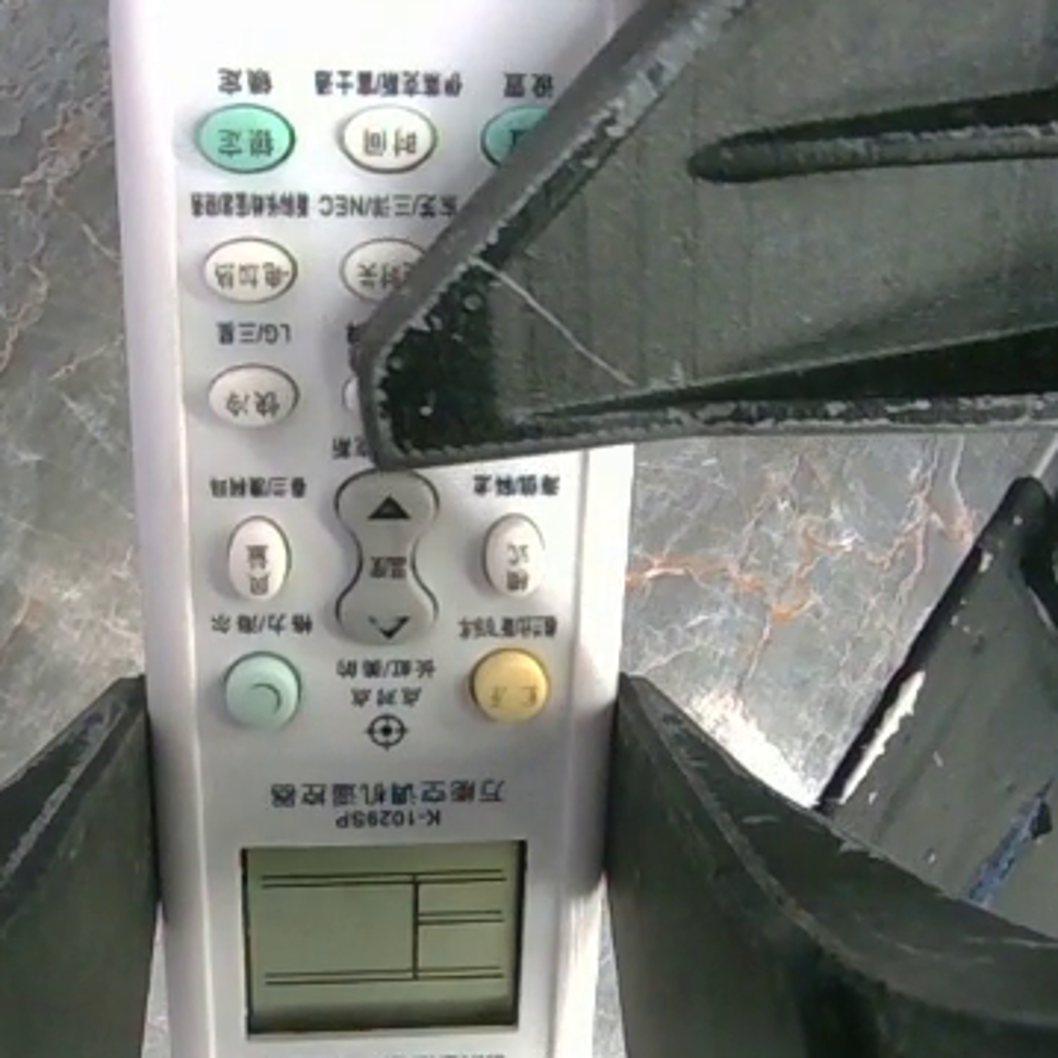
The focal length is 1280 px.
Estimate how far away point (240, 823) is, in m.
0.128
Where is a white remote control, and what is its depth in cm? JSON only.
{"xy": [352, 30], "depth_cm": 10.8}
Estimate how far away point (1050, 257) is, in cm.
11.1
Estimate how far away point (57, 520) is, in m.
0.221
